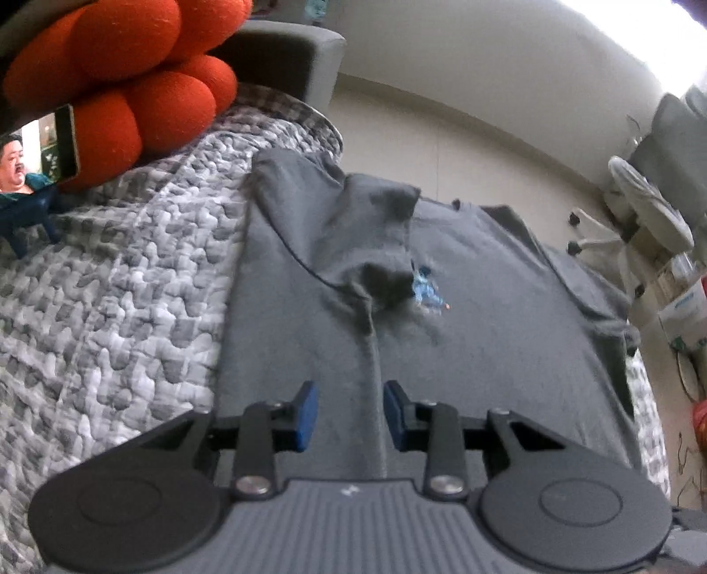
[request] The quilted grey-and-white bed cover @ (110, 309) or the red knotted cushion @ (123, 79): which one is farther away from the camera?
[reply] That's the red knotted cushion.
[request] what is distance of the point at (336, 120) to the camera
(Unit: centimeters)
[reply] 140.0cm or so.
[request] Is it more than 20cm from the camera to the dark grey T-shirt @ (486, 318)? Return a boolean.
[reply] true
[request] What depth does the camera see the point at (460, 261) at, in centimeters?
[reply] Close to 32.0cm.
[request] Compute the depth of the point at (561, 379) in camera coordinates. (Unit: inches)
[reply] Roughly 10.4in from the viewpoint.
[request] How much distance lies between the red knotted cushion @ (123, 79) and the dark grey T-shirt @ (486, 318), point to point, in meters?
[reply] It's about 0.491m.
